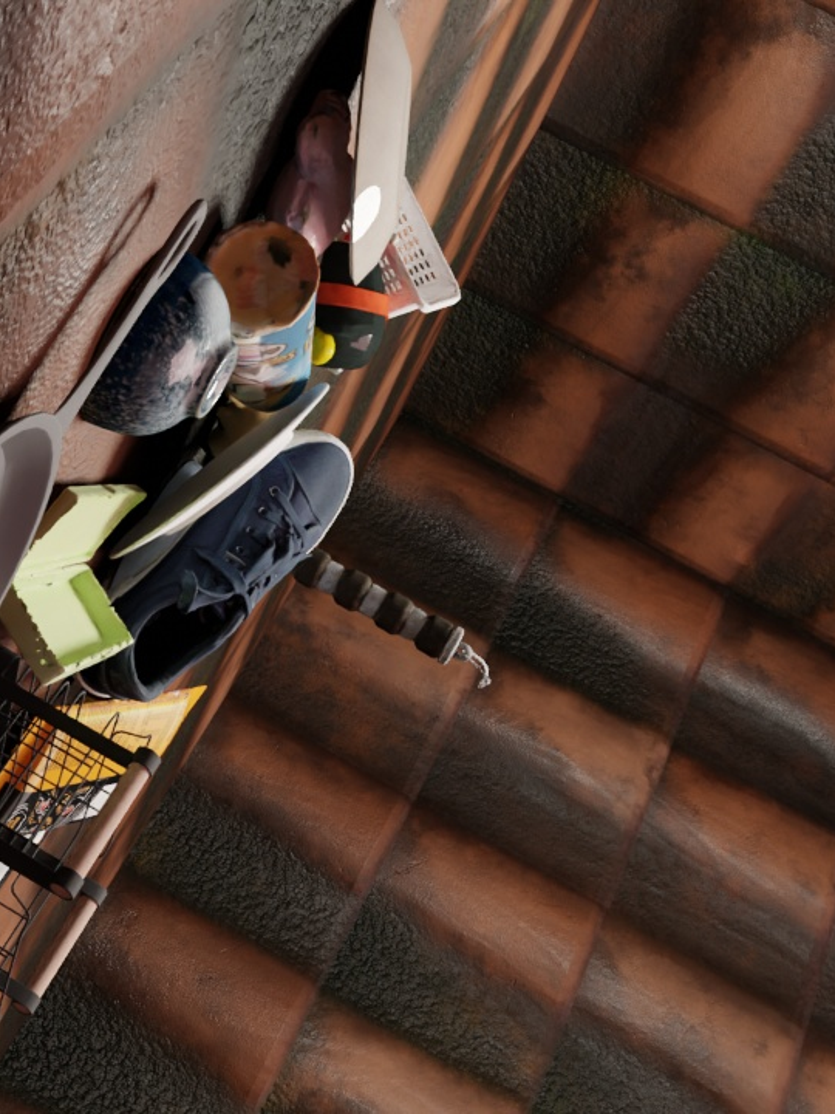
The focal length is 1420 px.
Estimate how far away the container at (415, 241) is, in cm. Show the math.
Endpoints: (404, 182), (422, 312)
Real size ≈ 11.2 cm
Apparent size = sqrt((422 - 404)^2 + (312 - 182)^2) = 131 px
Distance = focal length * real size / apparent size = 1420 * 11.2 / 131 = 121.4 cm
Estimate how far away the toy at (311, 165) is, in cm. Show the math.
Endpoints: (343, 97), (288, 228)
Real size ≈ 9.4 cm
Apparent size = sqrt((343 - 288)^2 + (228 - 97)^2) = 142 px
Distance = focal length * real size / apparent size = 1420 * 9.4 / 142 = 94.0 cm
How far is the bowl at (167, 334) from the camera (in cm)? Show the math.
Endpoints: (207, 267), (101, 428)
Real size ≈ 11.1 cm
Apparent size = sqrt((207 - 101)^2 + (428 - 267)^2) = 193 px
Distance = focal length * real size / apparent size = 1420 * 11.1 / 193 = 81.7 cm
